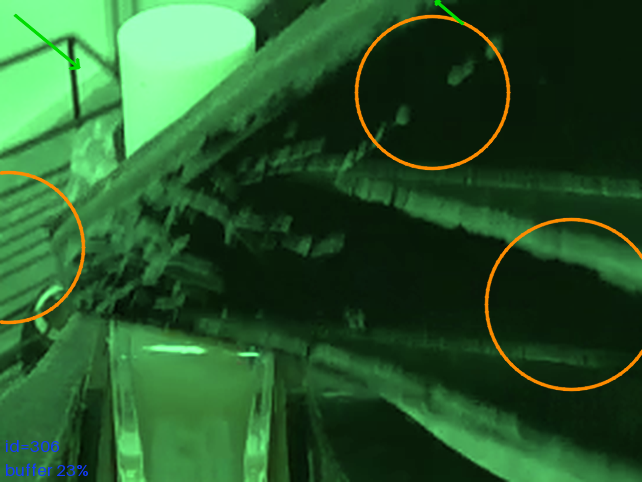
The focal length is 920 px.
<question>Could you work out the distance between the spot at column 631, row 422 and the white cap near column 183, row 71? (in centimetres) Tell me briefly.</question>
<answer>Close to 5.6 centimetres.</answer>
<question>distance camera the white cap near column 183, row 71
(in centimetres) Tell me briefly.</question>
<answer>Looks like 9.8 centimetres.</answer>
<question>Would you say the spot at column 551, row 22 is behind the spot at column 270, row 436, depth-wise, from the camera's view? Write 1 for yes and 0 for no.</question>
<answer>0</answer>
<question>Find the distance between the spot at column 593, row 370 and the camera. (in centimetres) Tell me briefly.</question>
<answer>Roughly 8.8 centimetres.</answer>
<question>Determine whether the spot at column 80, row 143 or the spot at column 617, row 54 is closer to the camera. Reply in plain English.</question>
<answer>The spot at column 617, row 54, by the look of it.</answer>
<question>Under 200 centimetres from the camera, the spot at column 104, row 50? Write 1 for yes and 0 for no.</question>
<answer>1</answer>
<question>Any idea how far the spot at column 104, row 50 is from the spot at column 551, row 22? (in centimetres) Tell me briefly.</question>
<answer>approx 93.8 centimetres</answer>
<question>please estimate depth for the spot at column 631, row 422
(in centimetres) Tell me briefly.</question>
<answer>Somewhere near 8.8 centimetres.</answer>
